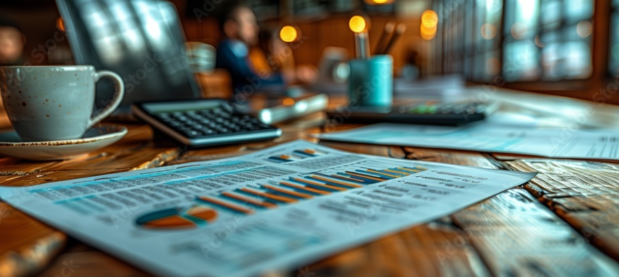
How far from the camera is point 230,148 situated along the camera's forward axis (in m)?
0.60

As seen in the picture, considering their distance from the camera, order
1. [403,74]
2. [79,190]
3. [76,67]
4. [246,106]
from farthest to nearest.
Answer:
1. [403,74]
2. [246,106]
3. [76,67]
4. [79,190]

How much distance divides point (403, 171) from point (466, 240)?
166 mm

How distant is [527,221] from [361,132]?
0.47 m

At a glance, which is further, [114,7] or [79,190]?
[114,7]

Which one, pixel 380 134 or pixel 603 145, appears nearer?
pixel 603 145

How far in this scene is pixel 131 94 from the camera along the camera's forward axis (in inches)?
35.8

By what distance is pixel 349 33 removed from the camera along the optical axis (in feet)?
25.7

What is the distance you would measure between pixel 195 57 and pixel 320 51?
2.81 m

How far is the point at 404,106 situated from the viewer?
938 millimetres

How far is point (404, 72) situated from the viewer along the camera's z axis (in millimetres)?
5085

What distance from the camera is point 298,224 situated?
10.0 inches

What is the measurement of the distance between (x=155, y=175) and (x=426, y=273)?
0.91 feet

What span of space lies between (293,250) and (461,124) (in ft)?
2.13

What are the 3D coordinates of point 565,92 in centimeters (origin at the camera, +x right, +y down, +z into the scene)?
(107, -19, 184)

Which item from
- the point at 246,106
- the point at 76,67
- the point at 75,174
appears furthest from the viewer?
the point at 246,106

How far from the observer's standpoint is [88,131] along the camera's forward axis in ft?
1.98

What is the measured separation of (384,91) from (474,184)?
770 millimetres

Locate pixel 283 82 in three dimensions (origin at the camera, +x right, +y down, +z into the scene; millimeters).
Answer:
(-199, -422, 3314)

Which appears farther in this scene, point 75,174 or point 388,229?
point 75,174

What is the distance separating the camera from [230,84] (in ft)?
12.5

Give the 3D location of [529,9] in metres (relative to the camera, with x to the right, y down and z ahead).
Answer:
(1.38, -0.81, 2.75)

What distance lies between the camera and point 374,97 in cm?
110
